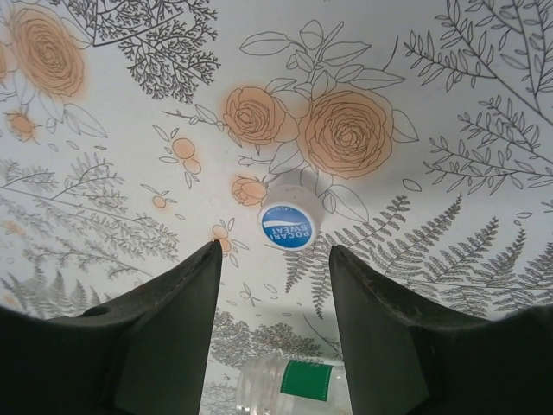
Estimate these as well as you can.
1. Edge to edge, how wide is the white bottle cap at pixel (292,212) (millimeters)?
28 mm
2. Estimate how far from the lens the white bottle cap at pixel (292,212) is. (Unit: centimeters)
15.2 cm
